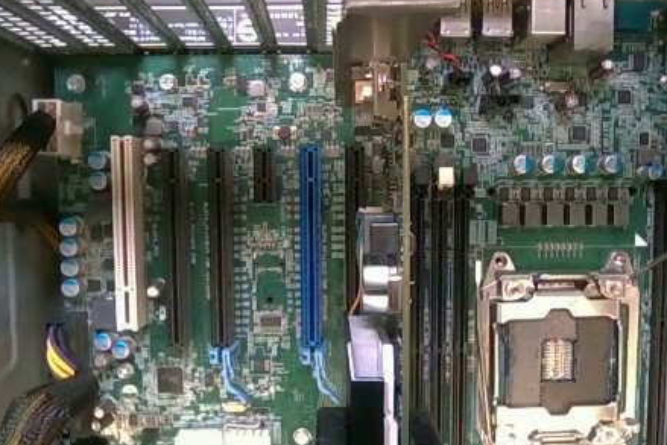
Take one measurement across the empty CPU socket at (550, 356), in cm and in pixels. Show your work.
Real size ≈ 7.7 cm
Edge pixels: (477, 356), (638, 356)
Size in the image = 638 - 477 = 161 px
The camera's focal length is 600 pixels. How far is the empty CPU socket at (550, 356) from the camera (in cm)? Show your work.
Depth = focal length · real size / size in the image = 600 · 7.7 / 161 = 28.7 cm
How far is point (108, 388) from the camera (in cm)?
27.8
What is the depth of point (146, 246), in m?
0.272
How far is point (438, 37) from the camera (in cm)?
25.9
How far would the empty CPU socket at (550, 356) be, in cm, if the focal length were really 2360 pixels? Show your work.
Depth = focal length · real size / size in the image = 2360 · 7.7 / 161 = 112.9 cm
